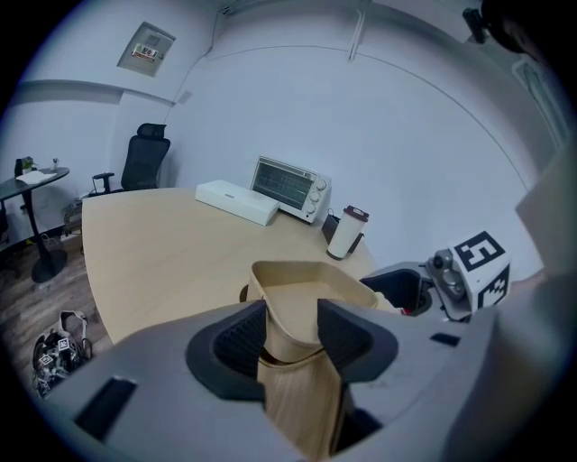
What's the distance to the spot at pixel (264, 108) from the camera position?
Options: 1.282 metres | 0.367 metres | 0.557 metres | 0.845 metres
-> 0.845 metres
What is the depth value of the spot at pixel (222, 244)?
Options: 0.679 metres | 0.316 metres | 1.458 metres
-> 0.316 metres
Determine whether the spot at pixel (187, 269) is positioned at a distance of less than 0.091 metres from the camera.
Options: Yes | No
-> No
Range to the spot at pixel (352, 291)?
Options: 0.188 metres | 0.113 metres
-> 0.188 metres
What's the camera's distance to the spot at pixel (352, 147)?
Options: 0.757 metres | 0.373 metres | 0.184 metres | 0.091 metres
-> 0.757 metres
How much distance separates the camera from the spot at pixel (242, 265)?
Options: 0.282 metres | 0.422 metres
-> 0.282 metres
